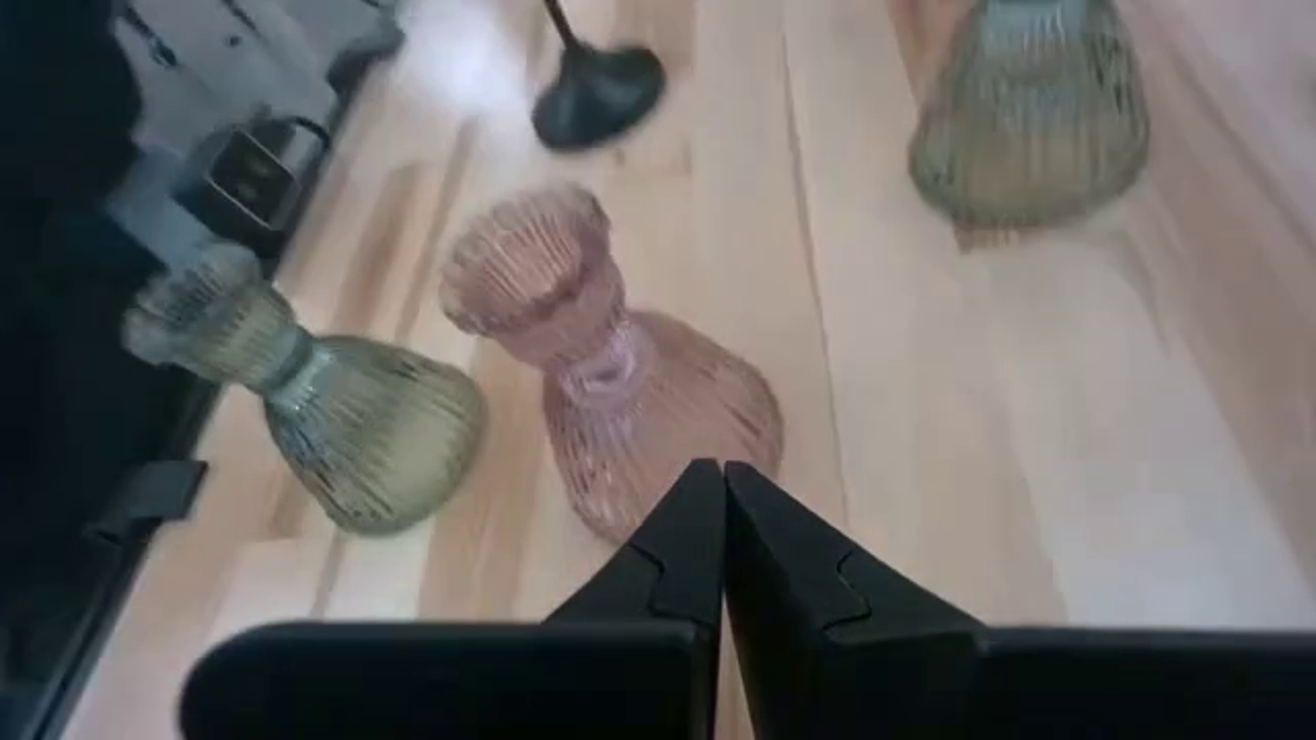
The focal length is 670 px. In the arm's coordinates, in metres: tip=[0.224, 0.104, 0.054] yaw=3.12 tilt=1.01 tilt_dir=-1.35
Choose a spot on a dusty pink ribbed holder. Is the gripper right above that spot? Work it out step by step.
Dusty pink ribbed holder: at (661, 401)
Where the gripper would land: (811, 610)
Error right in the picture: about -0.027 m
Error up in the picture: about 0.048 m
Picture right, in the arm's axes = (cos(yaw), sin(yaw)) = (cos(3.12), sin(3.12)) = (-1.000, 0.022)
Picture up, in the arm's axes = (-sin(yaw), cos(yaw)) = (-0.022, -1.000)
Move = error right * picture right + error up * picture up = -0.027 * (-1.000, 0.022) + 0.048 * (-0.022, -1.000) = (0.026, -0.049) m
Goal = tip + move = (0.224, 0.104) + (0.026, -0.049) = (0.250, 0.055) m
Distance to move = sqrt(0.026^2 + (-0.049)^2) = 0.055 m
Lined up (within 0.02 m)? 0.055 >= 0.02, so no
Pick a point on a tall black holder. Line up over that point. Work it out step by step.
Tall black holder: at (605, 91)
Where the gripper would land: (811, 610)
Error right in the picture: about -0.060 m
Error up in the picture: about 0.234 m
Picture right, in the arm's axes = (cos(yaw), sin(yaw)) = (cos(3.12), sin(3.12)) = (-1.000, 0.022)
Picture up, in the arm's axes = (-sin(yaw), cos(yaw)) = (-0.022, -1.000)
Move = error right * picture right + error up * picture up = -0.060 * (-1.000, 0.022) + 0.234 * (-0.022, -1.000) = (0.055, -0.235) m
Goal = tip + move = (0.224, 0.104) + (0.055, -0.235) = (0.279, -0.131) m
Distance to move = sqrt(0.055^2 + (-0.235)^2) = 0.241 m
Lined up before moving (within 0.02 m)? 0.241 >= 0.02, so no
